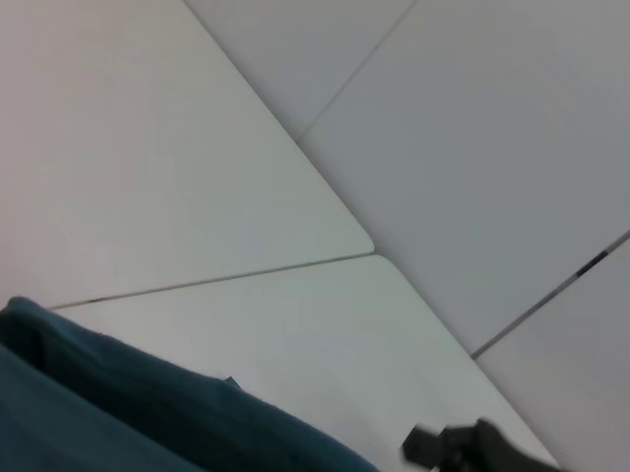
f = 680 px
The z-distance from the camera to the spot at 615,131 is 73.5 centimetres.
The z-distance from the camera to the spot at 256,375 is 54.9 centimetres.
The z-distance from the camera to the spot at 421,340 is 77.6 centimetres.
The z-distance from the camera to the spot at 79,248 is 52.2 centimetres.
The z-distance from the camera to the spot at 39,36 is 70.7 centimetres.
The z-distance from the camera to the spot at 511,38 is 79.0 centimetres.
